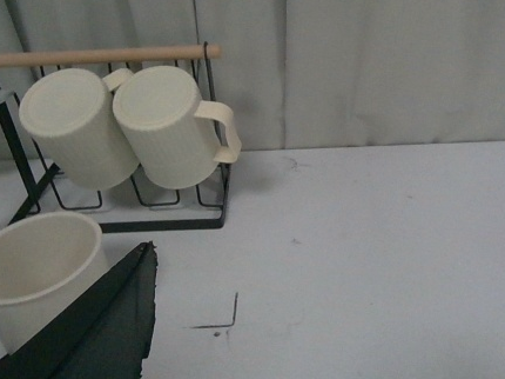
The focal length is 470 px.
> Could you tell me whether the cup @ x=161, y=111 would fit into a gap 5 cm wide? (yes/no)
no
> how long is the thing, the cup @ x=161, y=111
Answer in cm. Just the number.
11.4
